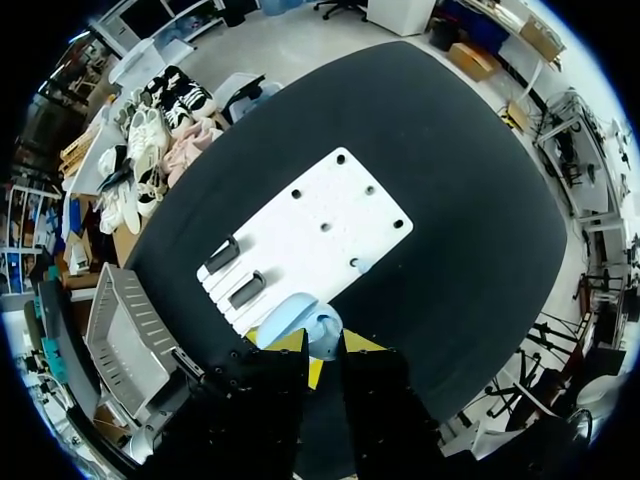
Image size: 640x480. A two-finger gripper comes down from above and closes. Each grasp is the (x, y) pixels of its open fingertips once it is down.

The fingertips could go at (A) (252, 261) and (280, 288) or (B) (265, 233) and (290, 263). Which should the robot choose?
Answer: A

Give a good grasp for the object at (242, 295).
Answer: [[243, 276], [262, 300]]

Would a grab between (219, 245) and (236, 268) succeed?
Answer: Yes

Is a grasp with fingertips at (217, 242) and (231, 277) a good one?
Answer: Yes

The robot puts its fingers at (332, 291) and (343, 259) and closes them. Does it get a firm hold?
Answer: No

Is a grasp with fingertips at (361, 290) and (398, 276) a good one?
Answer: No

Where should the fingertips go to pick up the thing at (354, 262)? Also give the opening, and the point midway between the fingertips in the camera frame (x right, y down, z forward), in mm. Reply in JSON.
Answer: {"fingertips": [[351, 276], [363, 252]], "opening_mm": 34, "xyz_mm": [43, 18, 274]}

